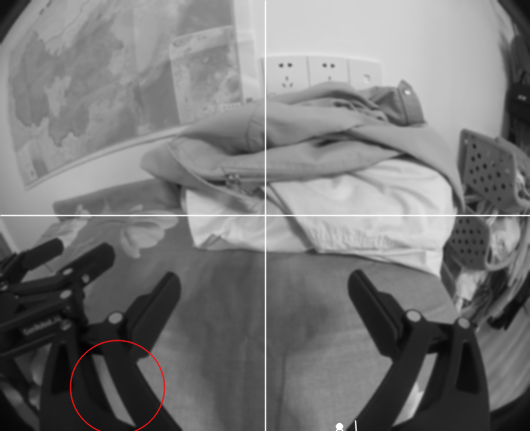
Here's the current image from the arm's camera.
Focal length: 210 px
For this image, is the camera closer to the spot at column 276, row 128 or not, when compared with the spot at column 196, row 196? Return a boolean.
true
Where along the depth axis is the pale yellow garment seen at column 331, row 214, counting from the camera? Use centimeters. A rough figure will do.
19
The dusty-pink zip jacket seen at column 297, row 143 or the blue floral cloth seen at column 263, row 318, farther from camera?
dusty-pink zip jacket
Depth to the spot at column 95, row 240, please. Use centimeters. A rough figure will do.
30
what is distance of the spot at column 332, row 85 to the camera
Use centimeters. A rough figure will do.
26
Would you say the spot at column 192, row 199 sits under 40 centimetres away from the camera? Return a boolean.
true
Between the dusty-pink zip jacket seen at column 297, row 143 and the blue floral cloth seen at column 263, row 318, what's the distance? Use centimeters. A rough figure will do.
18
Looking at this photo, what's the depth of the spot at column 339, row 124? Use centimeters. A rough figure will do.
19
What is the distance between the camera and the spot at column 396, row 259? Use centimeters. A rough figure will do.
19
